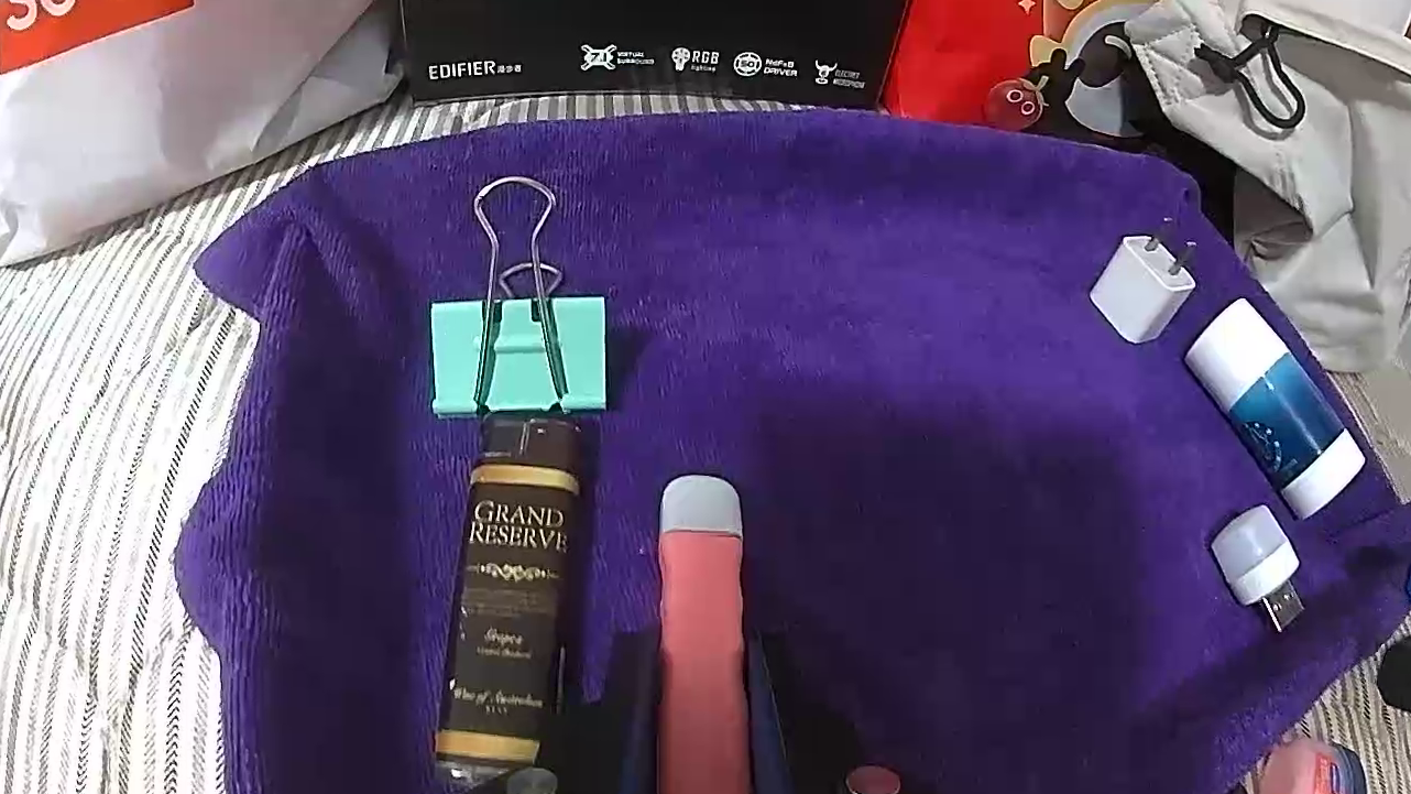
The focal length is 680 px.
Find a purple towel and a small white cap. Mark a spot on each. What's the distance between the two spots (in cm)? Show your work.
Purple towel: pixel (986, 496), depth ≈ 15.8 cm
Small white cap: pixel (699, 500), depth ≈ 13.5 cm
Difference across the image ≈ 7.2 cm
Depth difference = 15.8 - 13.5 = 2.3 cm
Straight-line distance = sqrt(difference across the image^2 + depth difference^2) = sqrt(7.2^2 + 2.3^2) = 7.6 cm
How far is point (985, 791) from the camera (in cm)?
12.0
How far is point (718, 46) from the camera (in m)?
0.239
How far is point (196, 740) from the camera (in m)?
0.109
